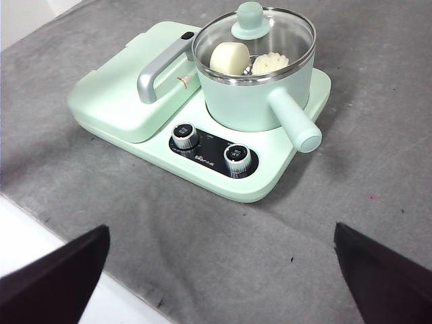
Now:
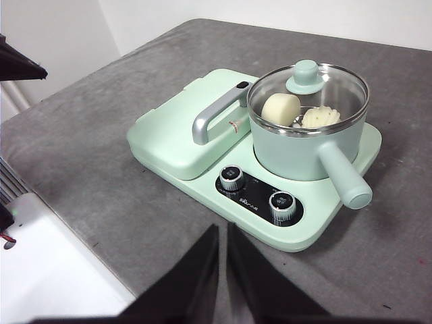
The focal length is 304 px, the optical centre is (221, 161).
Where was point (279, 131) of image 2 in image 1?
[229, 81]
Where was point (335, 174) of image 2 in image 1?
[285, 120]
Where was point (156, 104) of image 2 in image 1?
[98, 65]
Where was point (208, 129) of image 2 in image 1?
[155, 86]
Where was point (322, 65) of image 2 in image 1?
[268, 9]
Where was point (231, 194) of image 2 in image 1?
[186, 152]
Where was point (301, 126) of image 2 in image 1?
[251, 75]
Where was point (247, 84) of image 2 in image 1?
[192, 34]
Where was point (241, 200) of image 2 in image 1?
[196, 157]
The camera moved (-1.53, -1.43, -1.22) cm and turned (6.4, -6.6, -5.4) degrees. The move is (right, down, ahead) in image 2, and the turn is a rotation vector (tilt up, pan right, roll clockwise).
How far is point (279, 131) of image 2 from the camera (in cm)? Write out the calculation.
Match in image 1: (229, 81)
Lens distortion: small
Corrected for the turn = (229, 81) rotated by (-6.4, 6.6, 5.4) degrees = (270, 118)
Disparity in y = 118 - 131 = -13 px
Pixels from centre = 118 - 161 = -43 px
Depth = (focal length · move down - pixels from centre · move ahead) / disparity = (304 · (-1.43) - (-43) · (-1.22)) / (-13) = (-434.72 - 52.46) / (-13) = -487.18 / (-13) = 37.5 cm
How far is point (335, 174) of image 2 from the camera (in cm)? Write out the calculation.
Match in image 1: (285, 120)
Lens distortion: small
Corrected for the turn = (285, 120) rotated by (-6.4, 6.6, 5.4) degrees = (324, 161)
Disparity in y = 161 - 174 = -13 px
Pixels from centre = 161 - 161 = 0 px
Depth = (focal length · move down - pixels from centre · move ahead) / disparity = (304 · (-1.43) - 0 · (-1.22)) / (-13) = (-434.72 - 0) / (-13) = -434.72 / (-13) = 33.4 cm
